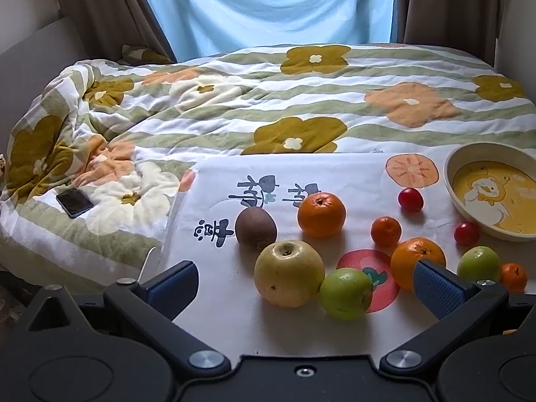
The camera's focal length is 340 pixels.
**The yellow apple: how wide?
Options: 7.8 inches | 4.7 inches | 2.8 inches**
2.8 inches

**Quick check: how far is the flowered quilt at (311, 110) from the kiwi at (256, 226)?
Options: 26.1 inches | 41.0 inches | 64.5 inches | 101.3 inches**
26.1 inches

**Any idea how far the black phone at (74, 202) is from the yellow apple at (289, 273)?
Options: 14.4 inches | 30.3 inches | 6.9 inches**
30.3 inches

